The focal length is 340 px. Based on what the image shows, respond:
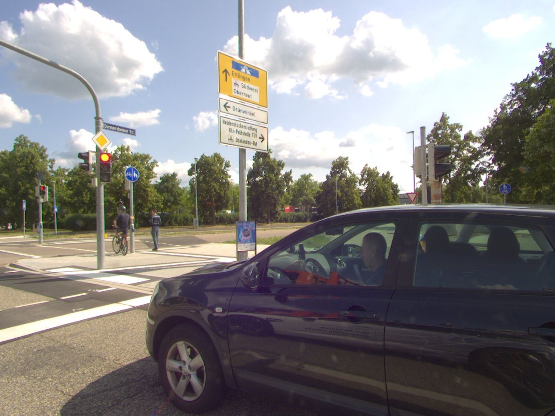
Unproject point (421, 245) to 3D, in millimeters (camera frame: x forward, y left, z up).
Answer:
(1885, -806, -200)

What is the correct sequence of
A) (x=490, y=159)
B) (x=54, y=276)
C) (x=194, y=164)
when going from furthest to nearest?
1. (x=194, y=164)
2. (x=490, y=159)
3. (x=54, y=276)

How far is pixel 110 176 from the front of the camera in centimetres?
978

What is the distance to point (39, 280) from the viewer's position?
8.25m

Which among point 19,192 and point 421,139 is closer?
point 421,139

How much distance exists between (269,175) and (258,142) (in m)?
40.4

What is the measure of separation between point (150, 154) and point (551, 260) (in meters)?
44.9

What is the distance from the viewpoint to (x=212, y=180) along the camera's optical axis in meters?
45.5

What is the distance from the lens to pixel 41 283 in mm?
7872

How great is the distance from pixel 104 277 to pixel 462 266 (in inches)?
321

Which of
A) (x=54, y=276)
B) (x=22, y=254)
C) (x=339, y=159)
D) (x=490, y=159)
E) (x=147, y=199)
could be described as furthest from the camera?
(x=339, y=159)

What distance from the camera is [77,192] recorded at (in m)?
49.7

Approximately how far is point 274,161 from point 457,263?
50494mm

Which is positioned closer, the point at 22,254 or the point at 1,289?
the point at 1,289

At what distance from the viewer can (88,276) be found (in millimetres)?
8622

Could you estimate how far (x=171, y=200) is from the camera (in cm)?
4793

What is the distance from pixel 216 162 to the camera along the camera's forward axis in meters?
45.6

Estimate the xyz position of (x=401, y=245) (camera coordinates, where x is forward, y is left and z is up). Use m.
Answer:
(1.95, -0.72, -0.21)

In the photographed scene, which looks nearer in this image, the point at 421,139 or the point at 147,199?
the point at 421,139

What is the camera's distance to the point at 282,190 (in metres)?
51.7

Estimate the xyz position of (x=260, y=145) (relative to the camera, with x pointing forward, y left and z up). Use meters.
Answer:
(10.81, 0.52, 1.91)

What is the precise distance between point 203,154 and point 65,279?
3844cm

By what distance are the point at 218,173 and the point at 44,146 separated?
1079 inches
